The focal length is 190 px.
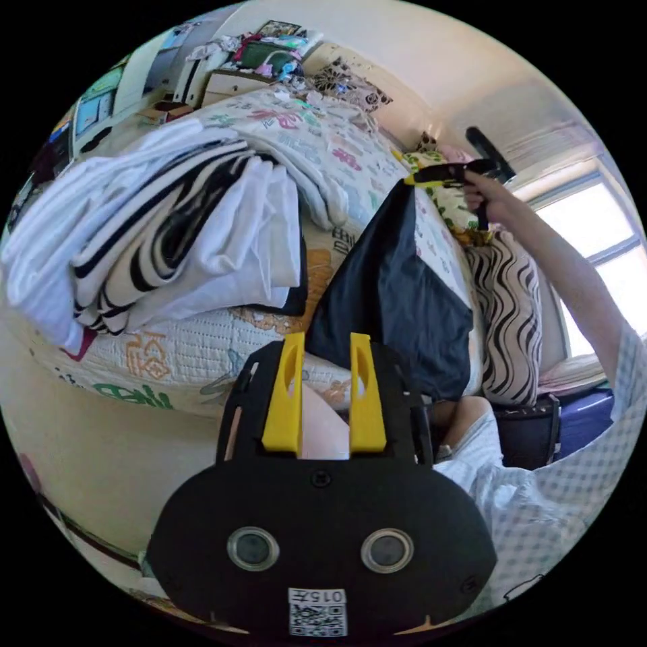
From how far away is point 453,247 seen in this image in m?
0.926

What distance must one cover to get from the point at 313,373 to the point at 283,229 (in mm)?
202

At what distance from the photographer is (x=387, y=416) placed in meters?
0.069

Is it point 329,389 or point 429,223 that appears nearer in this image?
point 329,389

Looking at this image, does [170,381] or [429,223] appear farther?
[429,223]

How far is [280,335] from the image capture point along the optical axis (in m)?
0.253

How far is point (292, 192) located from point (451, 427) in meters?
0.802

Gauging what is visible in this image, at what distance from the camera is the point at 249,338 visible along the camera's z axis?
9.04 inches

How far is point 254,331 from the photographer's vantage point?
23.4cm

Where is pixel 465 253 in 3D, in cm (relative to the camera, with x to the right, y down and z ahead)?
(104.6, -58.0, 113.3)

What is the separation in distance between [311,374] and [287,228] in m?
0.202

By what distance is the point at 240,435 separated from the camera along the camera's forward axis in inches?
2.42

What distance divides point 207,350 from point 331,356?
0.176 meters

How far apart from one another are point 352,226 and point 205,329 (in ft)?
1.236

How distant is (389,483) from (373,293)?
0.318m

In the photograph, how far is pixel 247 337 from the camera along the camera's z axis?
22.8 centimetres

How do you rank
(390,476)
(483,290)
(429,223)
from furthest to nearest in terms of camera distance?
(483,290), (429,223), (390,476)

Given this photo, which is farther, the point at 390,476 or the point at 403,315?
the point at 403,315

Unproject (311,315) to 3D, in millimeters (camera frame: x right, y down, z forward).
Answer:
(-24, -23, 290)

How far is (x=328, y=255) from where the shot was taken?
343 millimetres

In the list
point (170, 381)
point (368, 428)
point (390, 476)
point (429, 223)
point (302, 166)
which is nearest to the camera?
point (390, 476)

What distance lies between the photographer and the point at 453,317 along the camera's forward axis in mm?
544

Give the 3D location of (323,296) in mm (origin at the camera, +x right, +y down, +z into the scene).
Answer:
(-7, -52, 296)
